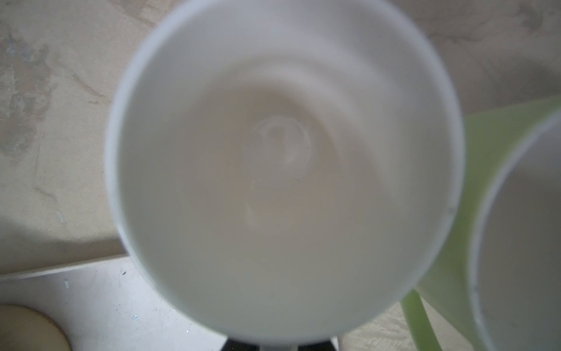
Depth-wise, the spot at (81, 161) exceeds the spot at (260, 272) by 7 cm.
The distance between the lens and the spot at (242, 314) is 6 cm.
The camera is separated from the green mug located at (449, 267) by 5 cm.
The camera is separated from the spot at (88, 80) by 14 cm.
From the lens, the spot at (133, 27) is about 14 cm away.
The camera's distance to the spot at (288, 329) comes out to 6 cm.
